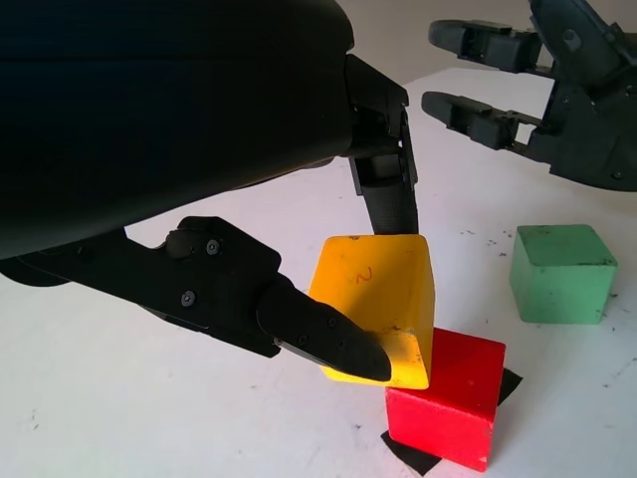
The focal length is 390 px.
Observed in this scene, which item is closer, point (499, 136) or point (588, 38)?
point (588, 38)

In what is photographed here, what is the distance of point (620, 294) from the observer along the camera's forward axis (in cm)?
26.9

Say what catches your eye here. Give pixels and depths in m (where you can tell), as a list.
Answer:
- red block (449,398): 0.175 m
- yellow block (382,298)

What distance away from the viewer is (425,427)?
0.616ft

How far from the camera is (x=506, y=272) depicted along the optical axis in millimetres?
305

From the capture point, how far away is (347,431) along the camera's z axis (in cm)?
22.1

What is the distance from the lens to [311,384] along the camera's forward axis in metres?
0.249

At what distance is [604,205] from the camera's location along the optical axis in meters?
0.361

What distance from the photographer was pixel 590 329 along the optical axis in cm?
24.8

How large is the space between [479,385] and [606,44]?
167 millimetres

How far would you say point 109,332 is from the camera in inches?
12.77

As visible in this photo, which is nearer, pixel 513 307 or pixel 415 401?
pixel 415 401

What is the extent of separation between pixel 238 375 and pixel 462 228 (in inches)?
9.13

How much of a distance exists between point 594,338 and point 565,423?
0.222 feet

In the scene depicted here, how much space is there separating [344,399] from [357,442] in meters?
0.027

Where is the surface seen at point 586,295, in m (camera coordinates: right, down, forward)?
(0.167, 0.037, 0.240)

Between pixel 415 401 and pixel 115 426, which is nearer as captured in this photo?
pixel 415 401

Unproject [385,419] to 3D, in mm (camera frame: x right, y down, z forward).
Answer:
(39, 106, 223)
